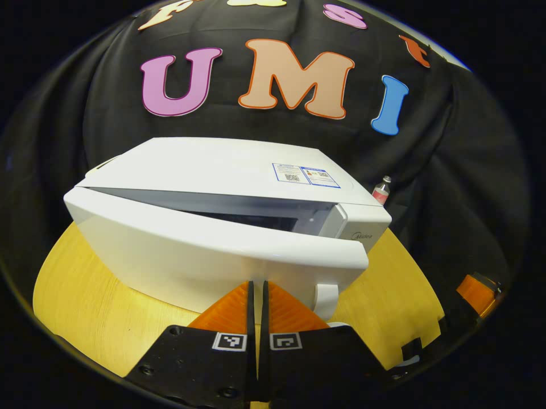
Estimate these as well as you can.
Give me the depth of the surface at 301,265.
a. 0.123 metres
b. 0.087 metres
a

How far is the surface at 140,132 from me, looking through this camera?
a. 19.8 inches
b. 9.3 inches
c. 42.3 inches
a

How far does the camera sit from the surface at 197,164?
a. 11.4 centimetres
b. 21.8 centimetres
b

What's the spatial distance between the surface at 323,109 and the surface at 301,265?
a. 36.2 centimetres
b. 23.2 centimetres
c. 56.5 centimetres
c

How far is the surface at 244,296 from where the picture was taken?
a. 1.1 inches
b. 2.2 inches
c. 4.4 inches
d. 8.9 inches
c

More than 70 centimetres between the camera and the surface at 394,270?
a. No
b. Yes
a

